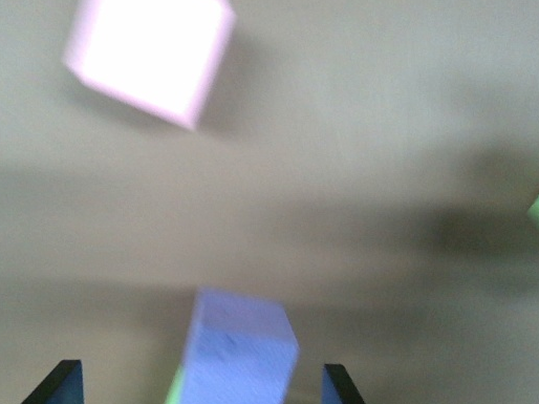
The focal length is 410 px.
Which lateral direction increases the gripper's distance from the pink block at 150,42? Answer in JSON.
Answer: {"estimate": "right"}
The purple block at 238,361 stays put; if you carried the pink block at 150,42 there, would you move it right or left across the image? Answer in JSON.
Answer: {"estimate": "right"}
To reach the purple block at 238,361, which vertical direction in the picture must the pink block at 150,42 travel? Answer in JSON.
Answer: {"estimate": "down"}
